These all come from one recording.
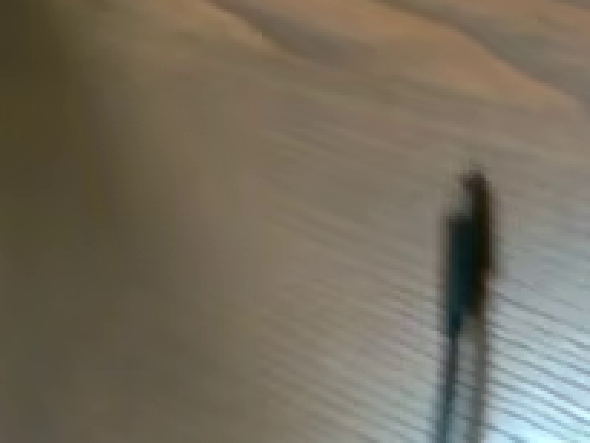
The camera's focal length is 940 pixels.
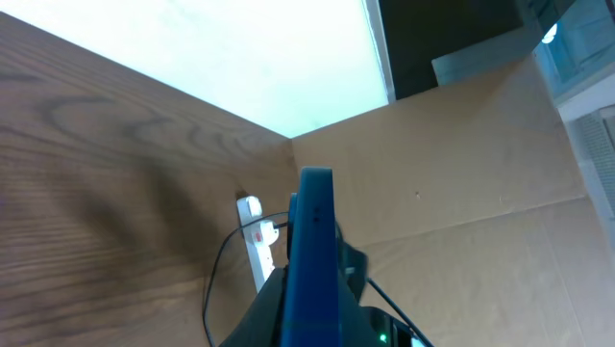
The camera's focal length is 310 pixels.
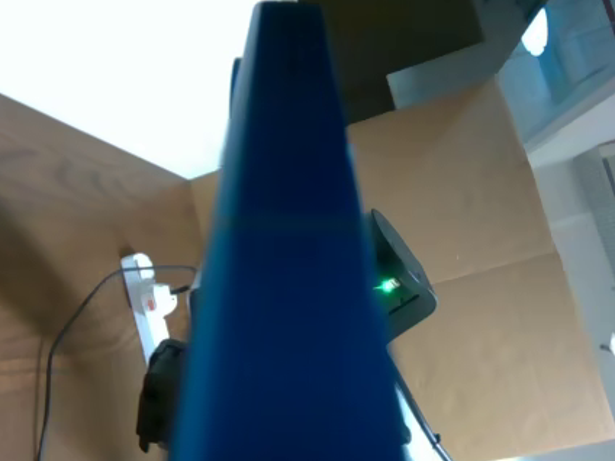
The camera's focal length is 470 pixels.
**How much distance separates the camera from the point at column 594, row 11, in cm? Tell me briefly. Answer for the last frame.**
It's about 293.3 cm away.

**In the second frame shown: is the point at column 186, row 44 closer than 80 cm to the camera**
Yes

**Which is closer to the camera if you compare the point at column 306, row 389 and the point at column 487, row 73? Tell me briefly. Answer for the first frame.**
Going with the point at column 487, row 73.

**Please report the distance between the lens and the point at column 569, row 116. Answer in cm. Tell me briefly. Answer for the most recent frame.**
Approximately 219.4 cm.

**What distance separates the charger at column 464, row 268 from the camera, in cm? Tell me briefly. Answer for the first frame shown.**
23.6 cm from the camera.

